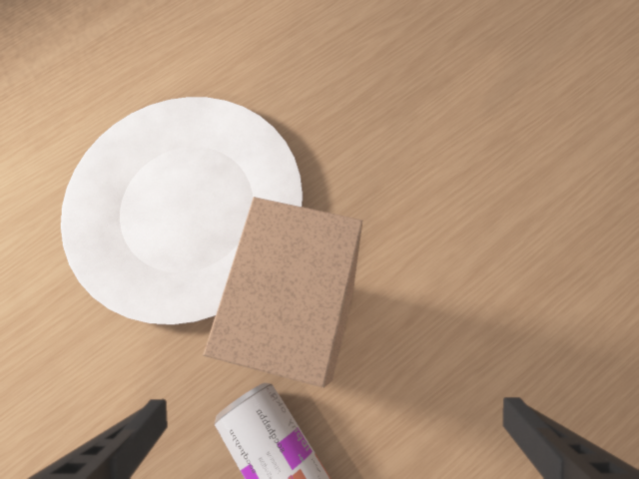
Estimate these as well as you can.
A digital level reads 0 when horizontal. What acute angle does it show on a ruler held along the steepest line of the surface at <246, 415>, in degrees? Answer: 6°
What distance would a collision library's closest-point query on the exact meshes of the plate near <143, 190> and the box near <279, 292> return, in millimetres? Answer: 11 millimetres
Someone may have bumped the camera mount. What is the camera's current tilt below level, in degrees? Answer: 72°
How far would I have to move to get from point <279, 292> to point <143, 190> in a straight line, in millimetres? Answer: 282 millimetres
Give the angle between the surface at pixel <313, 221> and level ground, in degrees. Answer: 0°
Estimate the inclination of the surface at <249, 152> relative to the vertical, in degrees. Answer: 72°
